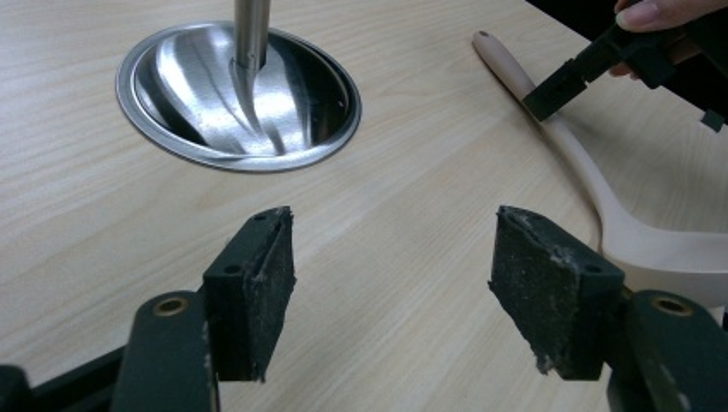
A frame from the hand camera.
1. How far is the ladle at <600, 198> located from the point at <24, 60>?
A) 0.718 m
B) 0.363 m
B
2. How far is the ladle at <600, 198> from where the picture was taken?
A) 0.261 m
B) 0.121 m
C) 0.056 m
D) 0.563 m
A
3. Give me the depth of the point at <380, 380>.
A) 0.103 m
B) 0.153 m
B
